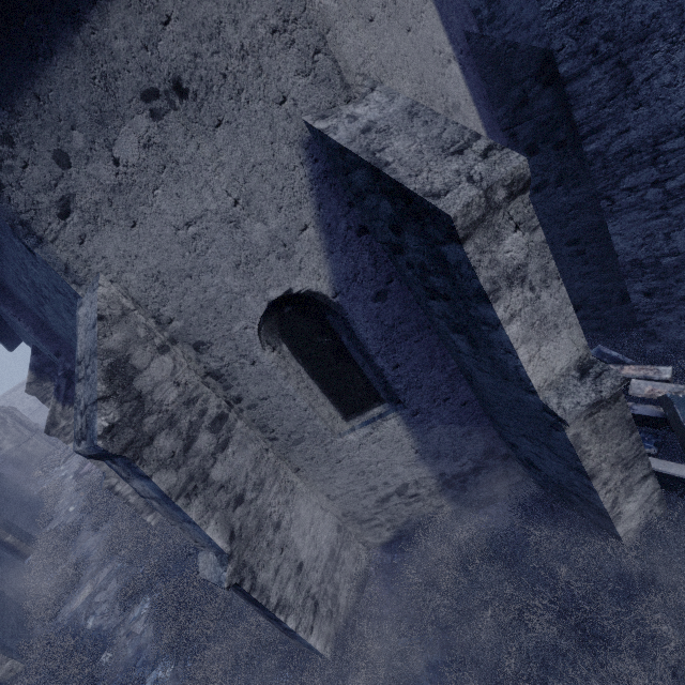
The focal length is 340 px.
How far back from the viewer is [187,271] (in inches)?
136

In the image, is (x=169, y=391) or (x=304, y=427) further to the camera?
(x=304, y=427)

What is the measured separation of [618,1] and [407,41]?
1911 millimetres

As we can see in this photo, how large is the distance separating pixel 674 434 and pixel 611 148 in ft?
10.9

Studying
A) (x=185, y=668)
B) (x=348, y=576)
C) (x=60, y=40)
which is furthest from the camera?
(x=185, y=668)

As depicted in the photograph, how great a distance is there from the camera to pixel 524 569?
3779 millimetres

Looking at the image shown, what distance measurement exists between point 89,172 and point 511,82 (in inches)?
187

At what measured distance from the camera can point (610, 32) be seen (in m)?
3.27

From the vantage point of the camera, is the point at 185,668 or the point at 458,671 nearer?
the point at 458,671

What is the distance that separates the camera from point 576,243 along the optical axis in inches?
198

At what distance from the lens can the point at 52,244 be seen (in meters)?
3.36

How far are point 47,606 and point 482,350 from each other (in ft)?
41.5

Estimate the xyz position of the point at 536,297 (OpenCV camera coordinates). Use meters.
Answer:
(1.50, -0.35, 2.64)

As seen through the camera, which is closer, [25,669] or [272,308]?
[272,308]

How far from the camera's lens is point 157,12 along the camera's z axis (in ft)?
8.44

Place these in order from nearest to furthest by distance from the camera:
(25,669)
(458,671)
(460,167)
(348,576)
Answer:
(460,167) → (458,671) → (348,576) → (25,669)

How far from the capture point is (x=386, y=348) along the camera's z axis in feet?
12.4

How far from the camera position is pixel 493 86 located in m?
4.25

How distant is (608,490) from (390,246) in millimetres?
3013

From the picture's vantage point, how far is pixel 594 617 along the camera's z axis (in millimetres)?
3119

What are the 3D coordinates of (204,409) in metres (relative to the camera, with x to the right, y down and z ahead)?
(-1.54, 0.75, 3.82)

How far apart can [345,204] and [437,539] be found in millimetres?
4256

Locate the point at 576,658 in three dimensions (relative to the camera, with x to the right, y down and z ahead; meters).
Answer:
(2.10, 2.84, 3.07)
